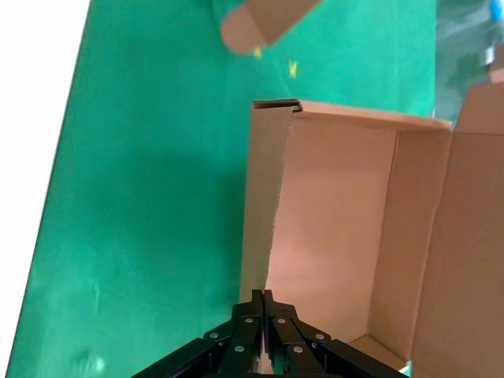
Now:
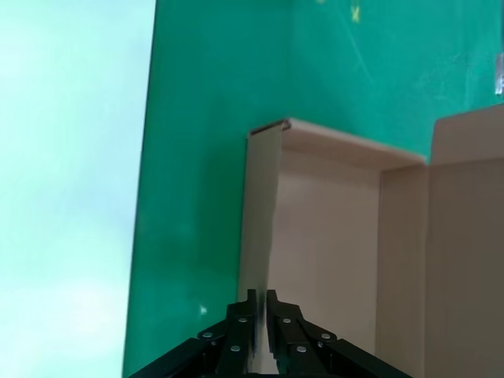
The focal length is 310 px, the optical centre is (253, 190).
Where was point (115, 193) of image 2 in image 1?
[8, 242]
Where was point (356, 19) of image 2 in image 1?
[293, 74]
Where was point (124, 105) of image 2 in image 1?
[28, 151]
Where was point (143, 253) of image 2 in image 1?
[36, 304]
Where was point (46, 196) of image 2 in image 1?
out of view
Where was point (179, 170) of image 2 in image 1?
[86, 218]
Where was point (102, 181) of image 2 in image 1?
out of view
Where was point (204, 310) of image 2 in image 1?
[103, 361]
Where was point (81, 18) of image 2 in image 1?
out of view
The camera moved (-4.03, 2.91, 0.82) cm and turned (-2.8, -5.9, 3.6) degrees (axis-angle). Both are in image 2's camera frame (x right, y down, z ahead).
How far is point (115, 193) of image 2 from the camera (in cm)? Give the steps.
Match in image 1: (8, 242)
Lens distortion: small
With the camera's turn undone = (8, 242) rotated by (2.8, 5.9, -3.6) degrees = (61, 237)
Shift in x = 61 - 115 = -54 px
Pixels from centre = 61 - 253 = -192 px
Depth = (focal length · move right - pixels from centre · move ahead) / shift = (310 · (-4.03) - (-192) · 0.82) / (-54) = (-1249.3 - (-157.44)) / (-54) = -1091.86 / (-54) = 20.2 cm
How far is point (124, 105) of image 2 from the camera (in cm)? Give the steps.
Match in image 1: (28, 151)
Lens distortion: small
With the camera's turn undone = (28, 151) rotated by (2.8, 5.9, -3.6) degrees = (70, 151)
Shift in x = 70 - 124 = -54 px
Pixels from centre = 70 - 253 = -183 px
Depth = (focal length · move right - pixels from centre · move ahead) / shift = (310 · (-4.03) - (-183) · 0.82) / (-54) = (-1249.3 - (-150.06)) / (-54) = -1099.24 / (-54) = 20.4 cm
